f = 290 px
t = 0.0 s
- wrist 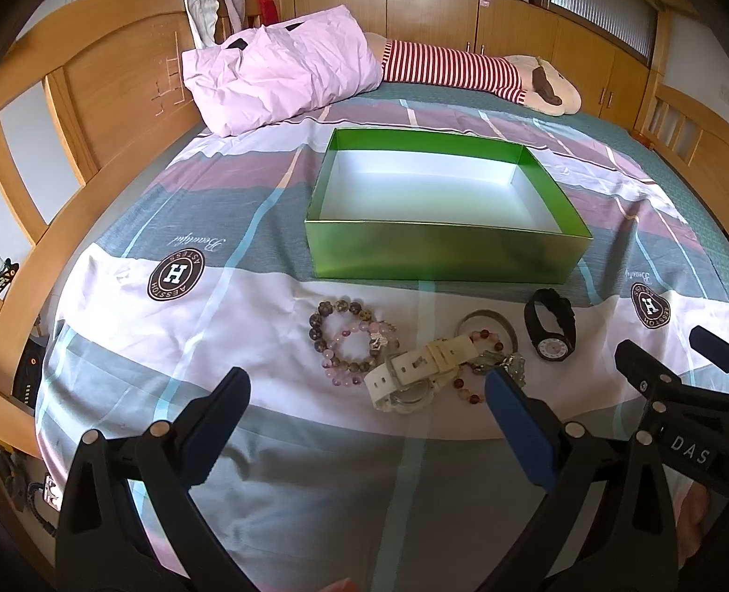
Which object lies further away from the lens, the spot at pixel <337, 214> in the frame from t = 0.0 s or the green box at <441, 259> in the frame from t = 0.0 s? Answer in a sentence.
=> As for the spot at pixel <337, 214> in the frame from t = 0.0 s and the green box at <441, 259> in the frame from t = 0.0 s, the farther away is the spot at pixel <337, 214> in the frame from t = 0.0 s.
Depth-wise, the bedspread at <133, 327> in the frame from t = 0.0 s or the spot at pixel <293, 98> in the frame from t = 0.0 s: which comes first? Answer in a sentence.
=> Depth-wise, of the bedspread at <133, 327> in the frame from t = 0.0 s and the spot at pixel <293, 98> in the frame from t = 0.0 s, the nearer is the bedspread at <133, 327> in the frame from t = 0.0 s.
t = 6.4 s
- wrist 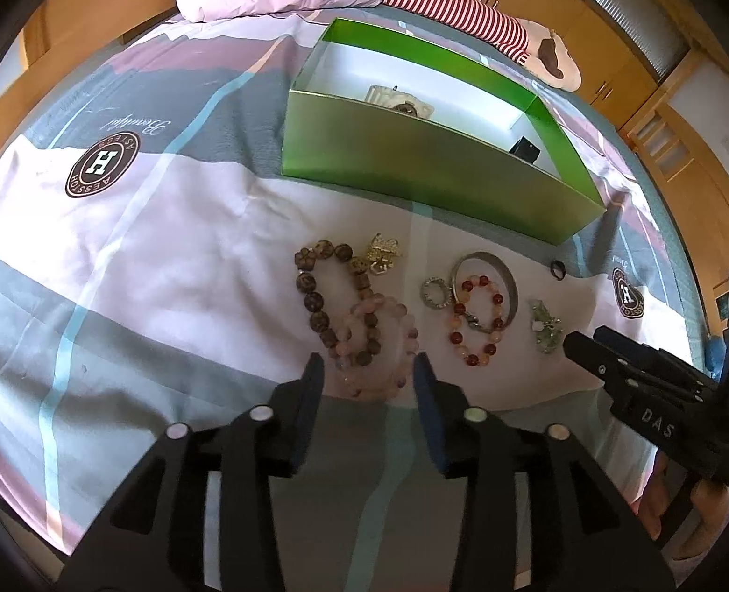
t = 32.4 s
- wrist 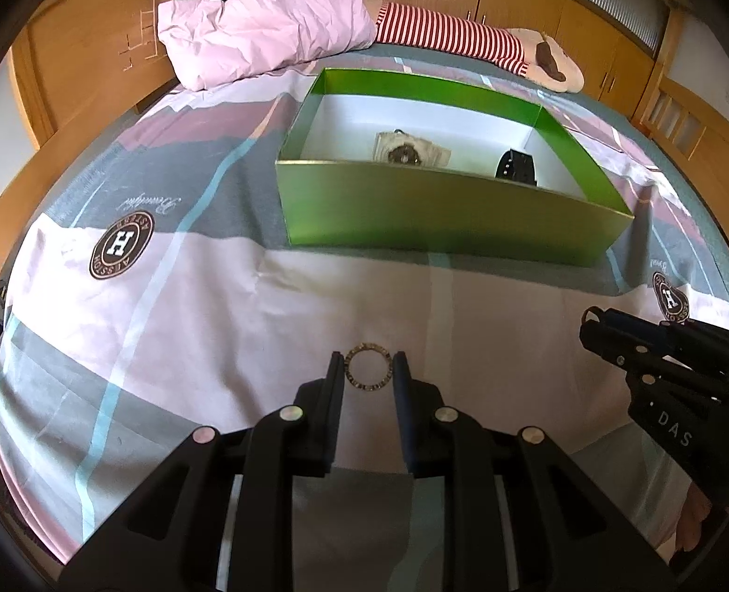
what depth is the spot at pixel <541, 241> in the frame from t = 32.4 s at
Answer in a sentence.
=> In camera coordinates, the spot at pixel <541, 241> in the frame from t = 32.4 s has a depth of 185 millimetres.
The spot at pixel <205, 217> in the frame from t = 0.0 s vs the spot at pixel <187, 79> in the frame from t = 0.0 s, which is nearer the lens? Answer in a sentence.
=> In the depth comparison of the spot at pixel <205, 217> in the frame from t = 0.0 s and the spot at pixel <187, 79> in the frame from t = 0.0 s, the closer one is the spot at pixel <205, 217> in the frame from t = 0.0 s.
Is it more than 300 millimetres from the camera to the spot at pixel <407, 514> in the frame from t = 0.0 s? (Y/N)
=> N
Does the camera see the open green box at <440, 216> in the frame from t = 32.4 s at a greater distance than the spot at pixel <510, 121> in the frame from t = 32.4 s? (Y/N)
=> N
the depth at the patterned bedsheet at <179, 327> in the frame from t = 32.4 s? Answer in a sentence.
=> Looking through the camera, the patterned bedsheet at <179, 327> in the frame from t = 32.4 s is about 160 millimetres away.
